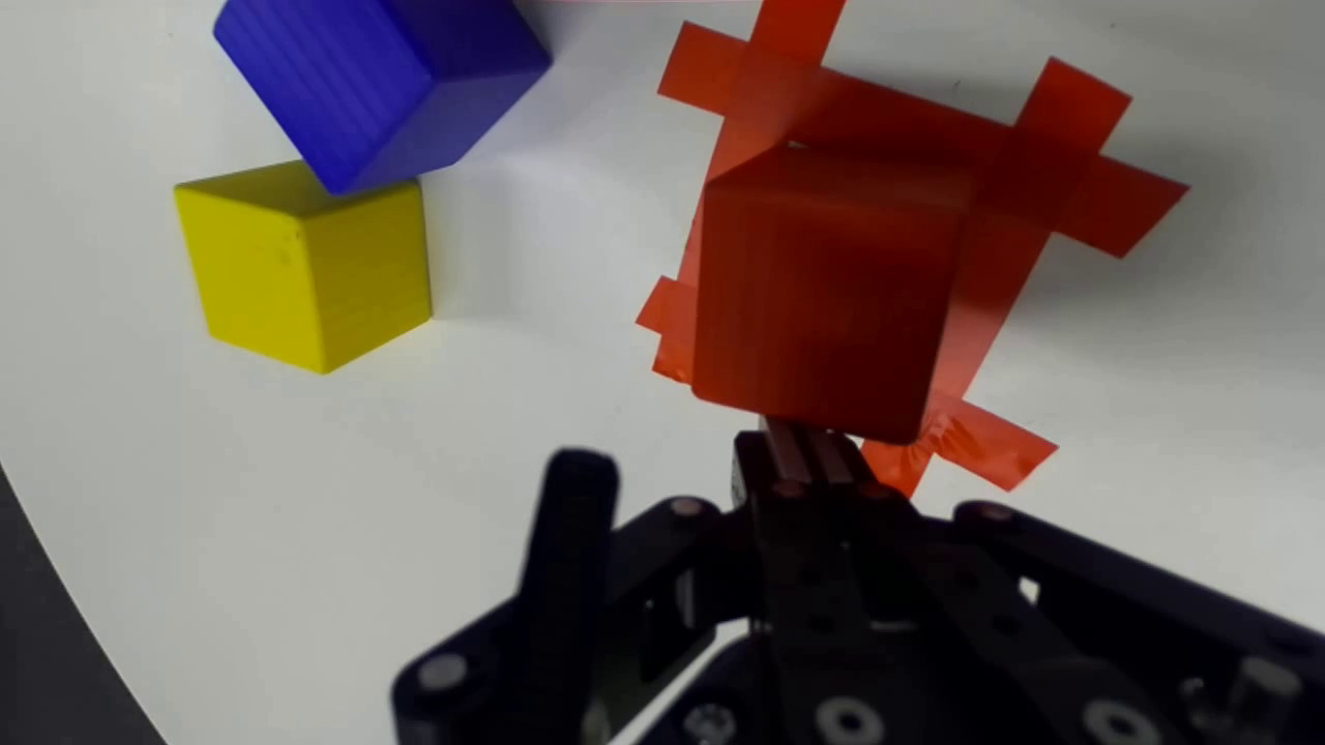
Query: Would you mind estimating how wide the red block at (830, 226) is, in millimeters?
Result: 48 mm
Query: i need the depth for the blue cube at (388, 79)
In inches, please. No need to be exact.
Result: 6 in
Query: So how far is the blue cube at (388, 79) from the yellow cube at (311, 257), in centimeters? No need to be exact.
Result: 6 cm
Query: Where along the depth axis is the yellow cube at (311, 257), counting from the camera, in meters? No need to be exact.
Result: 0.20 m
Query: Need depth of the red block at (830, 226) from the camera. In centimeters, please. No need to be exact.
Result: 13 cm
